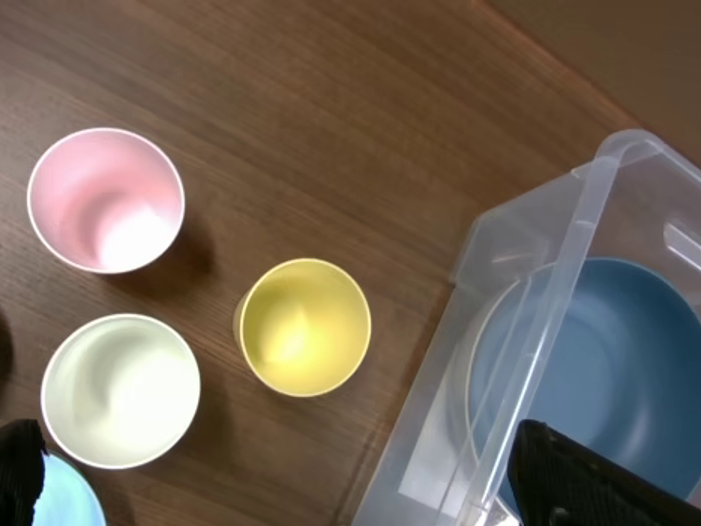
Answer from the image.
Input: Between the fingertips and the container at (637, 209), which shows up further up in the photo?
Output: The container at (637, 209).
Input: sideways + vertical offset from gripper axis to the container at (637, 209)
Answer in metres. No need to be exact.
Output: 0.24 m right and 0.03 m down.
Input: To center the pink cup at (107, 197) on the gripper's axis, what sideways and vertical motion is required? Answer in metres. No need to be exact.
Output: 0.12 m left and 0.03 m down.
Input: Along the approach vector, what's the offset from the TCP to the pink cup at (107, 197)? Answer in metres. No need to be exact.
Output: 0.24 m.
